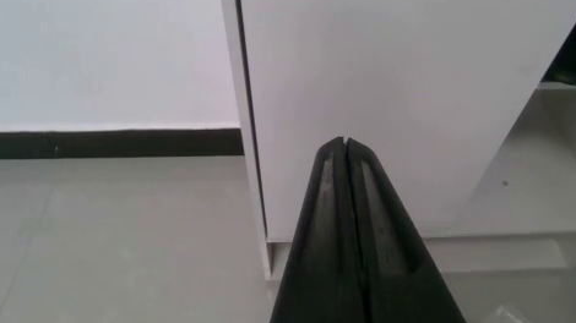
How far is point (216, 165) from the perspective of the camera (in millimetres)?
661

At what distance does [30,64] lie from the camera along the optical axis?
21.83 inches

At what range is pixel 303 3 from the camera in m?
0.232

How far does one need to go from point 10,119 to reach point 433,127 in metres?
0.616

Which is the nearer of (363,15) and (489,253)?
(363,15)

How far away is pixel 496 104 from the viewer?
11.87 inches

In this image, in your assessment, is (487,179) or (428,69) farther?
(487,179)

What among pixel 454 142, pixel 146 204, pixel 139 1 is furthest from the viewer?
pixel 146 204

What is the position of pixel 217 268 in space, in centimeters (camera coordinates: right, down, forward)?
(-9.9, 15.3, 57.4)

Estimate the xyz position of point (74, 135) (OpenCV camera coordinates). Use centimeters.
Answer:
(-32.7, -4.0, 63.5)

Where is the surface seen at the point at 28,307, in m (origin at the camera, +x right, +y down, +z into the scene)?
(-0.348, 0.198, 0.554)

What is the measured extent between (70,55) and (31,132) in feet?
0.558

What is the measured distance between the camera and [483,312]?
1.748 feet

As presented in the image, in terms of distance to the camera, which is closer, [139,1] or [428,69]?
[428,69]

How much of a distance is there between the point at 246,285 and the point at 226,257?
52mm

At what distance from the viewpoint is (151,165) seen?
2.190 ft

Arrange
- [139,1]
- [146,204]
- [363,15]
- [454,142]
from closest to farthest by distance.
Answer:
[363,15]
[454,142]
[139,1]
[146,204]

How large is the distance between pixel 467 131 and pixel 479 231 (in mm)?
199

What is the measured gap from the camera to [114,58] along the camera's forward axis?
545 mm

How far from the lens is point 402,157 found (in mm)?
347

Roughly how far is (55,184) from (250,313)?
0.378 m

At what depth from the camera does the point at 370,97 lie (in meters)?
0.290

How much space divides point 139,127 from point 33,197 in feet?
0.653
